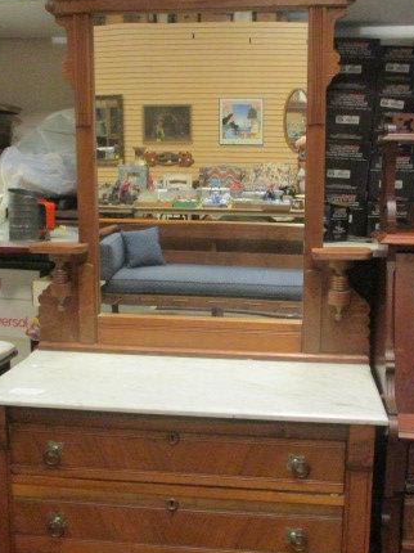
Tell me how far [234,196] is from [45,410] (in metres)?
0.77

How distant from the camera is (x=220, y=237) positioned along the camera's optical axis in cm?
181

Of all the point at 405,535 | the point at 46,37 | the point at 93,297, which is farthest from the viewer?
the point at 46,37

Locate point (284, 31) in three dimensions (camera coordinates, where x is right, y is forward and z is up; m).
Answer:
(0.21, 1.69, 0.65)

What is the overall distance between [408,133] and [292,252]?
0.43 meters

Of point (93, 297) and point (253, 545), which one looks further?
point (93, 297)

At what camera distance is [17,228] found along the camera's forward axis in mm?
1974

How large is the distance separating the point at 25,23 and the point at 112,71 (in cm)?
53

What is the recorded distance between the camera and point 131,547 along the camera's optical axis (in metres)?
1.61

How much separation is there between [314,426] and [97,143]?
97 cm

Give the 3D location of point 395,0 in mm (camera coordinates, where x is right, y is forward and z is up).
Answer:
(533, 1790, 781)

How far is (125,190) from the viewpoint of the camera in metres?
1.81

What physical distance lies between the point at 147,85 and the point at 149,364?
0.78 meters

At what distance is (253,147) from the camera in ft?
5.73

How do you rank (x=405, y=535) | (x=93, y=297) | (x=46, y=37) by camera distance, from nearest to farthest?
(x=405, y=535) < (x=93, y=297) < (x=46, y=37)

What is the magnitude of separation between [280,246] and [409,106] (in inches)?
22.9

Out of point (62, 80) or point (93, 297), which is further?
point (62, 80)

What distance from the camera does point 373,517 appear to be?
1.78 m

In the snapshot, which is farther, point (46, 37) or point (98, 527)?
point (46, 37)

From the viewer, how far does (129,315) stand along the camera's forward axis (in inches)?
73.4

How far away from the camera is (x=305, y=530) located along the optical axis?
5.04 ft

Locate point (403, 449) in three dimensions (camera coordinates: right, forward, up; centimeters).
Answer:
(47, 151, -41)

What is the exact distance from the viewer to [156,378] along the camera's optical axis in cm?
167
